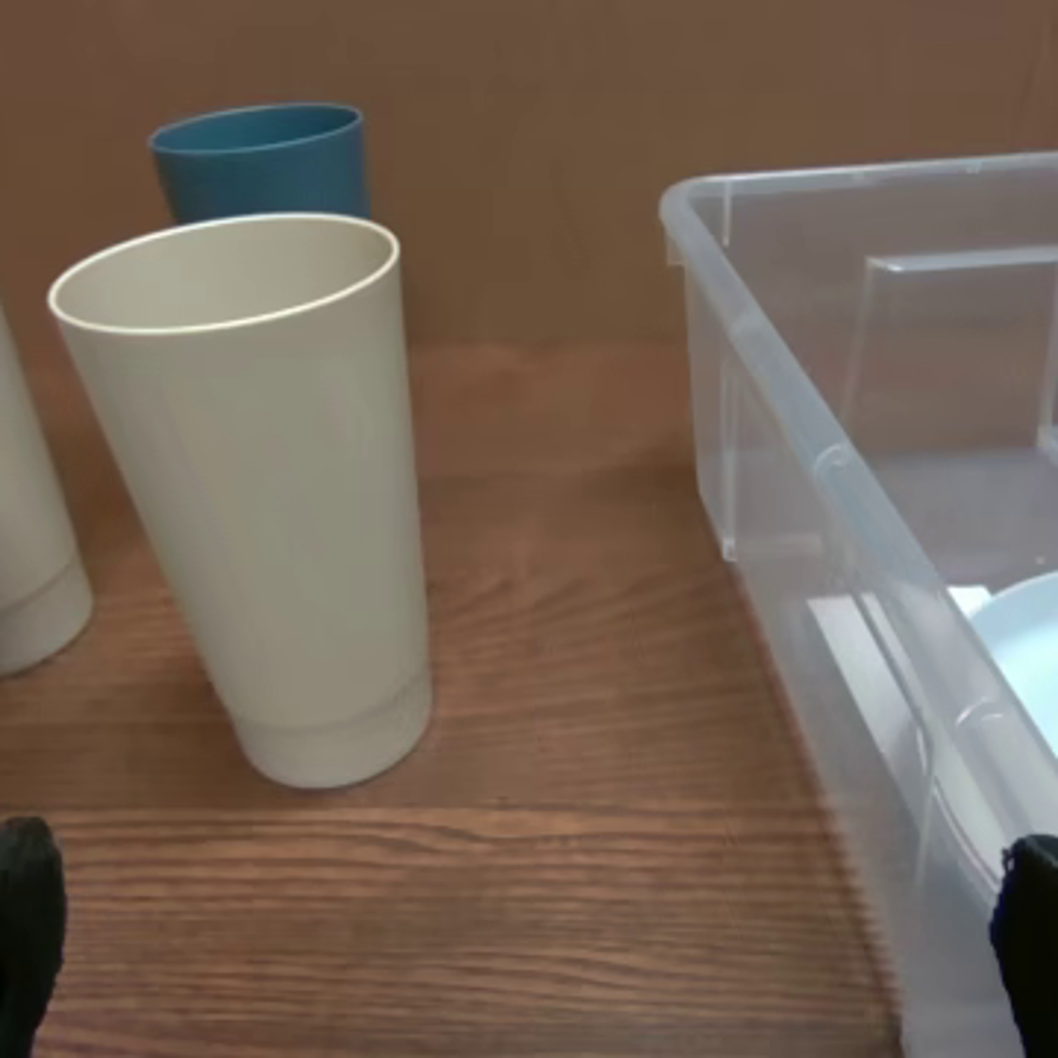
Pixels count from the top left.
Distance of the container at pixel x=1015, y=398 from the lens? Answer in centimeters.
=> 44.6
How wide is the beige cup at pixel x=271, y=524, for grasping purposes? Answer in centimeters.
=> 7.5
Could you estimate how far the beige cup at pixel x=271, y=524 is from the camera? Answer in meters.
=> 0.247
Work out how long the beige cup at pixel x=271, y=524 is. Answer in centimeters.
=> 17.4
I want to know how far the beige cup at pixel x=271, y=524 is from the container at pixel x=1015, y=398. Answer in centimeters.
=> 35.9
